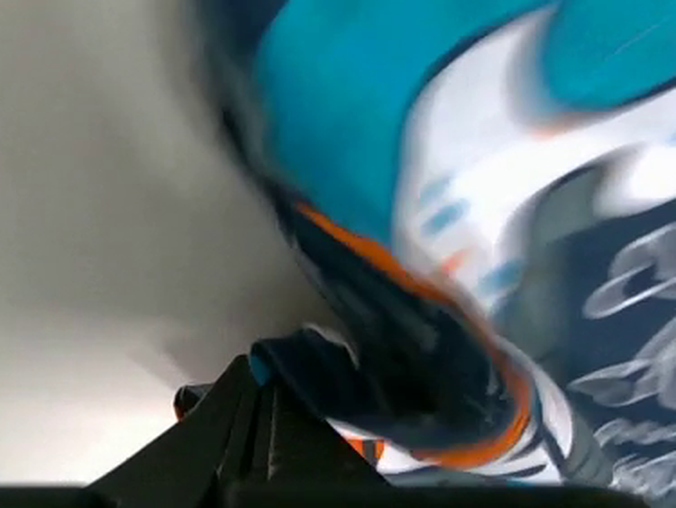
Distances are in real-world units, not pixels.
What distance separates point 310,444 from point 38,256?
0.074m

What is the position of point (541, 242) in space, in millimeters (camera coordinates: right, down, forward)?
(41, -2, 146)

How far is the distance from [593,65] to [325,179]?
4.8 centimetres

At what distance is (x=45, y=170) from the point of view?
121mm

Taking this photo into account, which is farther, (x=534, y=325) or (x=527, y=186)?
(x=534, y=325)

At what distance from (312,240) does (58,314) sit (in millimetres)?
59

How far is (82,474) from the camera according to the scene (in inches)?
7.96

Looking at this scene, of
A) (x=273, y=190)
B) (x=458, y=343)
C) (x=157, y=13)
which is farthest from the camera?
(x=458, y=343)

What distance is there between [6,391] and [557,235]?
132mm

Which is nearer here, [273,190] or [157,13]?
[157,13]

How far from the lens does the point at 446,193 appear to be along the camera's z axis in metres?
0.134

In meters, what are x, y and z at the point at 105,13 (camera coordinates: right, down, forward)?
(-0.034, -0.035, 0.103)

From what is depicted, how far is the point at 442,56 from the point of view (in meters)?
0.114

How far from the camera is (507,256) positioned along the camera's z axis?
0.482 ft

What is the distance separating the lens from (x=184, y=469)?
8.3 centimetres

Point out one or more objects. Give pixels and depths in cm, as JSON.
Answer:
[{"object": "shorts", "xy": [539, 159], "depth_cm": 13.2}]

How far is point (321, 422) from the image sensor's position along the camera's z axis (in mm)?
102

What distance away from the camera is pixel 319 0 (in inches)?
4.14
